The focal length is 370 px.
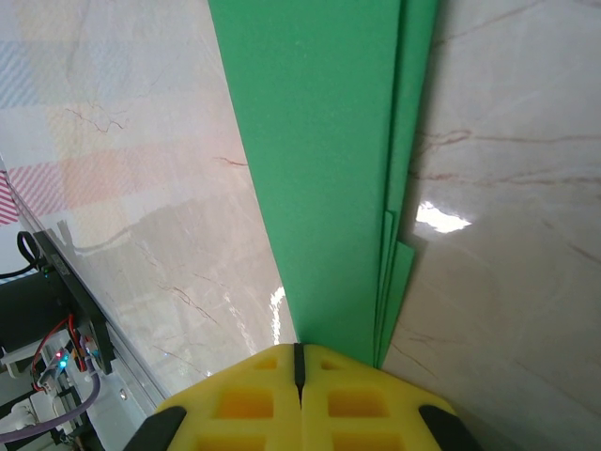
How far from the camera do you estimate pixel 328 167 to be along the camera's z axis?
0.214ft

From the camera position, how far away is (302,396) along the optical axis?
66 millimetres

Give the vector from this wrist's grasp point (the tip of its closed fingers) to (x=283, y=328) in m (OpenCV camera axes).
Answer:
(-0.005, -0.008, 0.007)

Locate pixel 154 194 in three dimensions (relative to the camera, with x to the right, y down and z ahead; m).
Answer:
(-0.053, -0.012, 0.137)

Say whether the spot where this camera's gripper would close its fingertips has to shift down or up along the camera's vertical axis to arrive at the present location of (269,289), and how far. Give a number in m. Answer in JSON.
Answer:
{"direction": "up", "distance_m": 0.018}

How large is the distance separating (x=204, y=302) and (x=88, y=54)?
10.5cm

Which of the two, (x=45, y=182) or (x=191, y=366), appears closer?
(x=191, y=366)

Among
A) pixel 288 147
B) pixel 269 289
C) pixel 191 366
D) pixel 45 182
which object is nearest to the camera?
pixel 288 147

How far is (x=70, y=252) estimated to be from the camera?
0.320 meters

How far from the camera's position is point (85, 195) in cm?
21.5

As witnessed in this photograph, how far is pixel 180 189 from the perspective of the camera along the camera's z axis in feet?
0.391

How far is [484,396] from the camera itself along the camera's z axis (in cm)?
6.0

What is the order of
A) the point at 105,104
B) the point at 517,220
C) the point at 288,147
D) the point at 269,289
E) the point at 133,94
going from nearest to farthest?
1. the point at 517,220
2. the point at 288,147
3. the point at 269,289
4. the point at 133,94
5. the point at 105,104

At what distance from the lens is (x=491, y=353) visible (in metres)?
0.057

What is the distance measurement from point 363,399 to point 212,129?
0.072m

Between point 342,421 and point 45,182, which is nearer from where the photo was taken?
point 342,421

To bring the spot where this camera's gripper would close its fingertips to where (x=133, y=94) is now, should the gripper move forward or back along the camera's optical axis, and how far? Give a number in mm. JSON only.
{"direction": "forward", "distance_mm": 30}

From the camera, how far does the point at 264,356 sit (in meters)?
0.082

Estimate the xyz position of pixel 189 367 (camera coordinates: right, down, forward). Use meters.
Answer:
(-0.050, 0.066, 0.172)

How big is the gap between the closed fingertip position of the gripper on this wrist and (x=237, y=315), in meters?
0.033

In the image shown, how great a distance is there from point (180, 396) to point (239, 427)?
0.053 ft

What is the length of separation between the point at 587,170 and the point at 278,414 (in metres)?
0.055

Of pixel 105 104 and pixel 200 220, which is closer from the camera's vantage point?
pixel 200 220

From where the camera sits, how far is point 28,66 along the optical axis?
21.9cm

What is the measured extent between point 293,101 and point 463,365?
0.054 metres

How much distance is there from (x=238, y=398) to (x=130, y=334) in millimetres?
207

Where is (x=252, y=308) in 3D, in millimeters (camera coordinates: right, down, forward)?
(-13, 24, 109)
